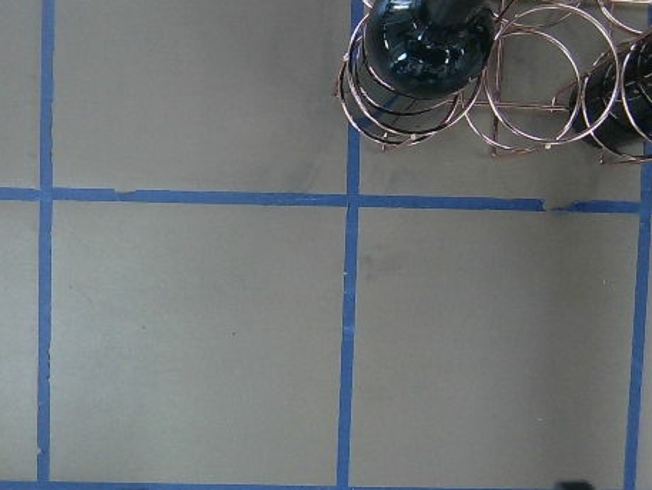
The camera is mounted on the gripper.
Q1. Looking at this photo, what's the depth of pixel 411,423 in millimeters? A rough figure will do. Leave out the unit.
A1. 545

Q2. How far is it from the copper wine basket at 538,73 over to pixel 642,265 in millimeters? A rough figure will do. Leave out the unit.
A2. 178

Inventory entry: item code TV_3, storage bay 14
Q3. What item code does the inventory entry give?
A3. TV_3

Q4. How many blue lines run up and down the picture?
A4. There are three.

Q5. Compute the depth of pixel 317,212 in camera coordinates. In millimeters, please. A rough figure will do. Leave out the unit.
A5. 533

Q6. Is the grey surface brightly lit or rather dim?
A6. Rather dim

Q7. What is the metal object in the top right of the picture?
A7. A copper-coloured wire bottle rack

